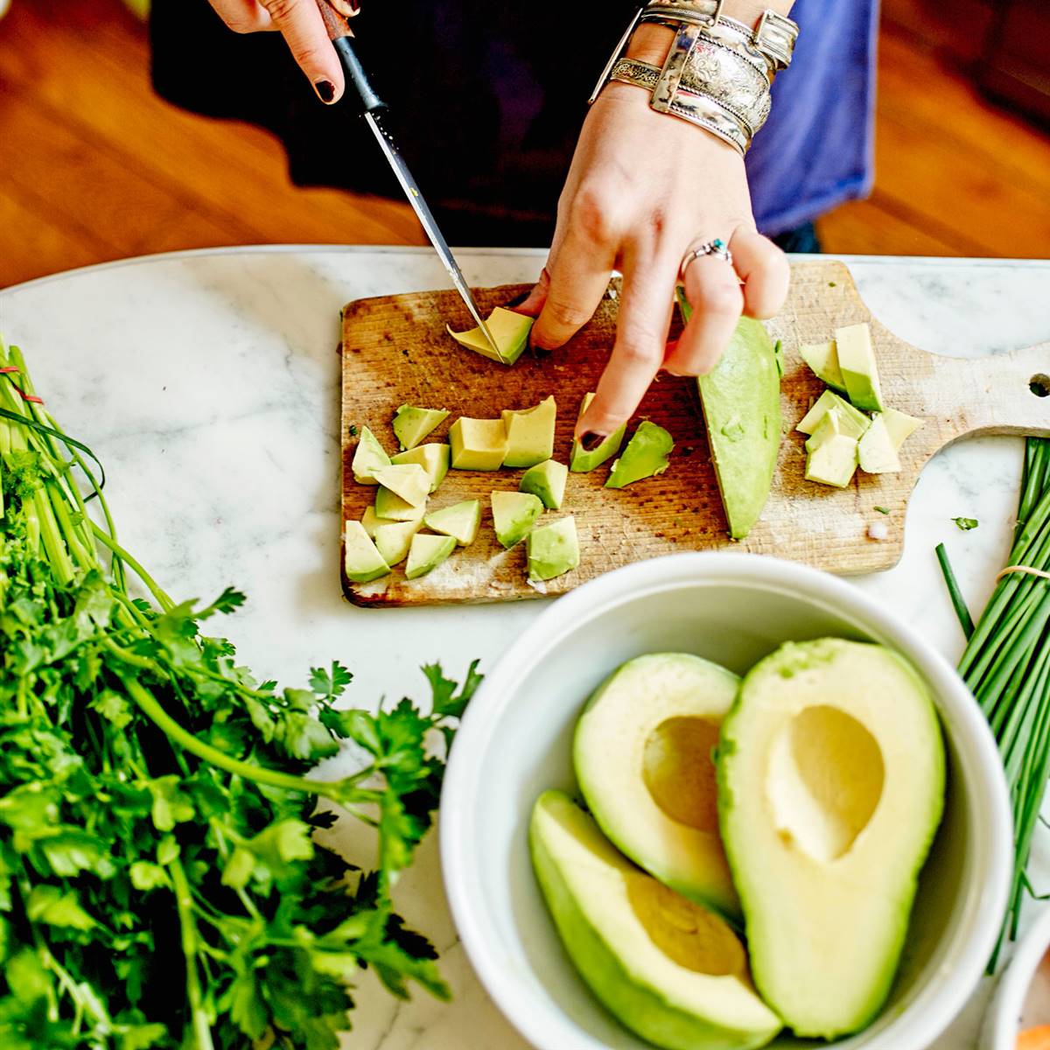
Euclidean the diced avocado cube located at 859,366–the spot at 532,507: 4.8 inches
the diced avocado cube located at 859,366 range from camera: 21.1 inches
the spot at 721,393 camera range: 20.5 inches
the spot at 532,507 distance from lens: 20.6 inches
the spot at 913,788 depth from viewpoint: 15.9 inches
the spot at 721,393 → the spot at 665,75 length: 4.2 inches
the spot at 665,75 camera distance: 20.6 inches
